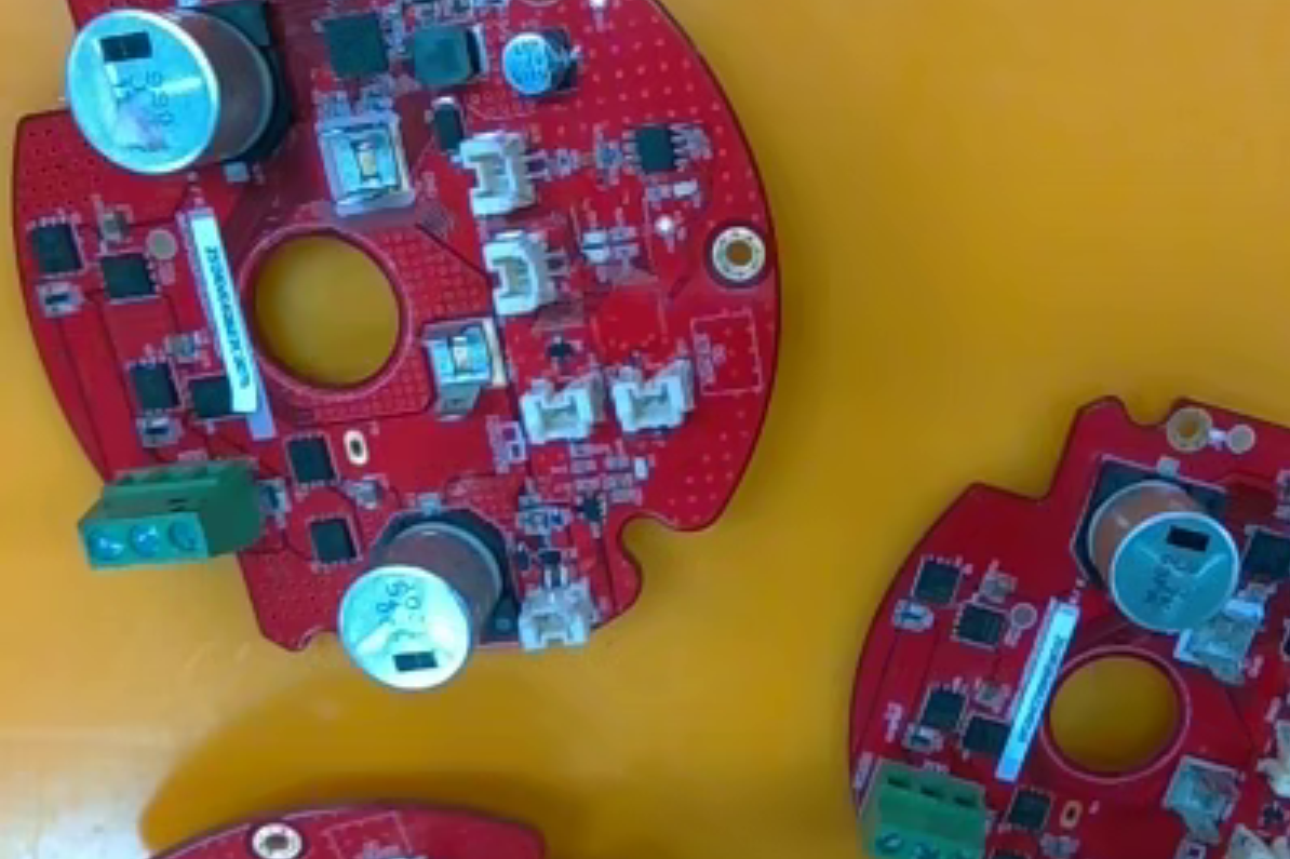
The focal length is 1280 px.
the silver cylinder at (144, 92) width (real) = 21 mm
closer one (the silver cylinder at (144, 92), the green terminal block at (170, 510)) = the silver cylinder
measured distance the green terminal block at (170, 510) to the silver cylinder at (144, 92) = 47 mm
